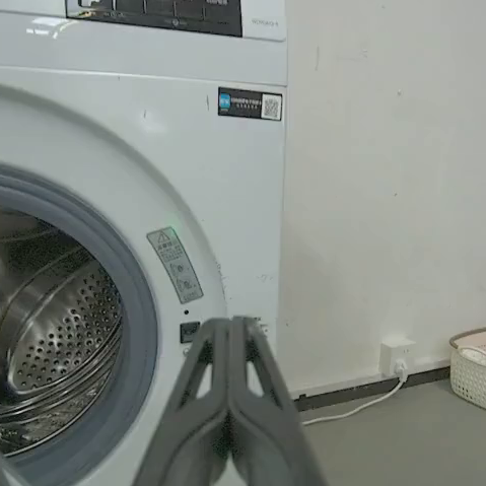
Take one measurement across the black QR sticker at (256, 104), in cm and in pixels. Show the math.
Real size ≈ 6.0 cm
Edge pixels: (217, 101), (282, 107)
Size in pixels = √((282 − 217)² + (107 − 101)²) = 65 px
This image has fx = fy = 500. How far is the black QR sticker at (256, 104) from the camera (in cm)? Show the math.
Depth = focal length × real size ÷ size in pixels = 500 × 6.0 ÷ 65 = 46.2 cm
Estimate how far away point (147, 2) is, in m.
0.395
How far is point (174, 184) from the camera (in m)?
0.442
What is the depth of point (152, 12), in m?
0.398
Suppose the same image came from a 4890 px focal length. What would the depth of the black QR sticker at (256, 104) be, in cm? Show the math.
Depth = focal length × real size ÷ size in pixels = 4890 × 6.0 ÷ 65 = 451.4 cm
